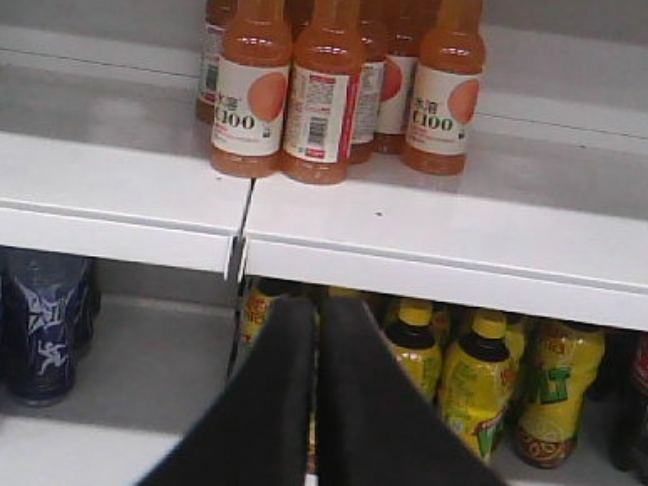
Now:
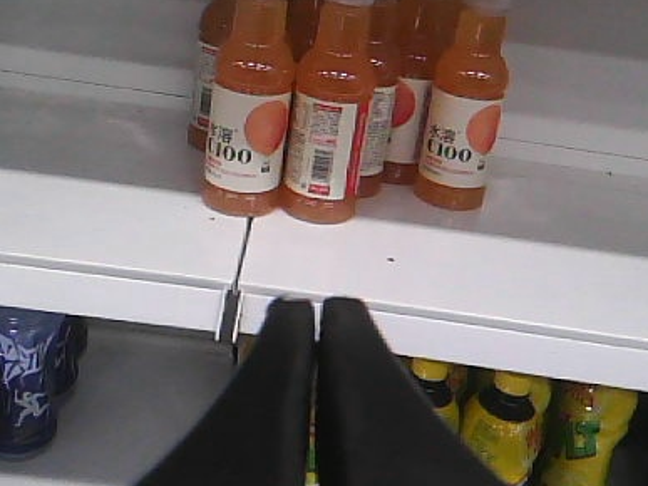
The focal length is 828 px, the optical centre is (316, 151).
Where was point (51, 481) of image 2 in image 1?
[71, 424]
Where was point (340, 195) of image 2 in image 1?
[334, 158]
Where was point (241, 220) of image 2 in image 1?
[245, 181]
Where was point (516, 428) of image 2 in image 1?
[493, 368]
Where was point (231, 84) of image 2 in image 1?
[236, 57]
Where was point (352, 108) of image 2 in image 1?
[344, 79]
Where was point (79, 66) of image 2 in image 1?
[94, 48]
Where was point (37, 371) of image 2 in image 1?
[58, 323]
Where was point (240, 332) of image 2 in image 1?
[245, 274]
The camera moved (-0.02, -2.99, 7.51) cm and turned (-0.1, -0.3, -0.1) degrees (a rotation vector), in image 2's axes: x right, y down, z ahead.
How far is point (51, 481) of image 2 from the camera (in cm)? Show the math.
Match in image 1: (71, 424)
Lens distortion: small
Corrected for the turn = (71, 424) rotated by (0.1, 0.3, 0.1) degrees = (75, 422)
Shift in y = 422 - 481 = -59 px
Pixels from centre = 422 - 151 = 271 px
Depth = (focal length * move down - pixels from centre * move ahead) / shift = (828 * (-2.99) - 271 * 7.51) / (-59) = (-2475.72 - 2035.21) / (-59) = -4510.93 / (-59) = 76.5 cm
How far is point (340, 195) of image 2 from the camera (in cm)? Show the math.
Match in image 1: (334, 158)
Lens distortion: small
Corrected for the turn = (334, 158) rotated by (0.1, 0.3, 0.1) degrees = (338, 157)
Shift in y = 157 - 195 = -38 px
Pixels from centre = 157 - 151 = 6 px
Depth = (focal length * move down - pixels from centre * move ahead) / shift = (828 * (-2.99) - 6 * 7.51) / (-38) = (-2475.72 - 45.06) / (-38) = -2520.78 / (-38) = 66.3 cm
